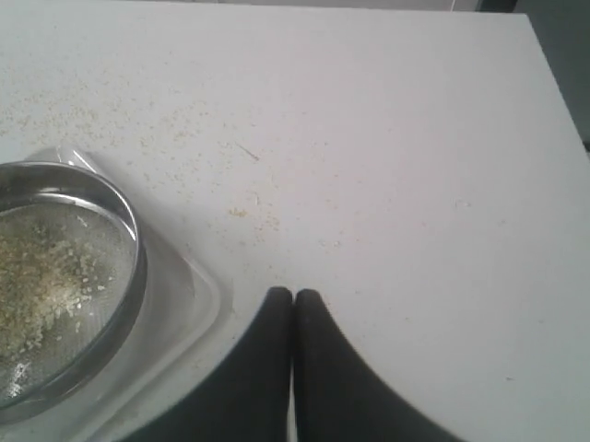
On which side, left or right, of the fingers is the grains at (45, 276)?
Left
What's the approach distance from the fingertips to the grains at (45, 276)? Roughly is fine. Don't use digits.
Twenty-one centimetres
The distance from the gripper fingertips to the tray at (181, 308) is what? Roughly is fine. Don't use digits.
Twenty-six centimetres
